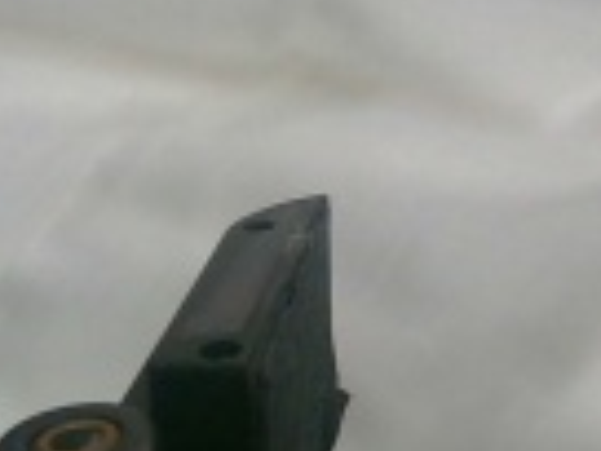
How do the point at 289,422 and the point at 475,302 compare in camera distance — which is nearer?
the point at 289,422

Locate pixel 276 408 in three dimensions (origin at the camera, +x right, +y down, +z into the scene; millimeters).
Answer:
(-2, 15, 80)

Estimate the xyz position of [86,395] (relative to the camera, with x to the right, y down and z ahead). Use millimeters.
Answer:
(-51, 41, 241)

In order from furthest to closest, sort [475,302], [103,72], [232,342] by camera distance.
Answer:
[103,72] → [475,302] → [232,342]

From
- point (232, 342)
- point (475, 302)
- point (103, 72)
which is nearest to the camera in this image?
point (232, 342)

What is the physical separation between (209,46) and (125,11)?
34 mm

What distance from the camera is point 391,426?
227mm

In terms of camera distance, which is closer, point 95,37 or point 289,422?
point 289,422

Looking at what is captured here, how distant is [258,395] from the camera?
7.6cm

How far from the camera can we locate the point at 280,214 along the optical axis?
0.354 ft

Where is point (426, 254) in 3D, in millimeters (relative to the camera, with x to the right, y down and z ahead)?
(35, 8, 258)

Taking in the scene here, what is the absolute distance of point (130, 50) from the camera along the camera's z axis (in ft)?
1.04

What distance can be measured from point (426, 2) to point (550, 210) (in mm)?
98

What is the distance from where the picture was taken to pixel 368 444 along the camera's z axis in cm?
22.5

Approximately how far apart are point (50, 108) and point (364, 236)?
107 mm

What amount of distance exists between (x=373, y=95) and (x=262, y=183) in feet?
0.16

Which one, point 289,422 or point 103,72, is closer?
point 289,422

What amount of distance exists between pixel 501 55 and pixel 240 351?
0.25m

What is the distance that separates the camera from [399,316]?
9.71 inches

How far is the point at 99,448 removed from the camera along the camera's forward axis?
0.07 metres

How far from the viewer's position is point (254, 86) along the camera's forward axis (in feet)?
0.99

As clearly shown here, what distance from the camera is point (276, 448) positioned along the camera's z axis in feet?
0.26
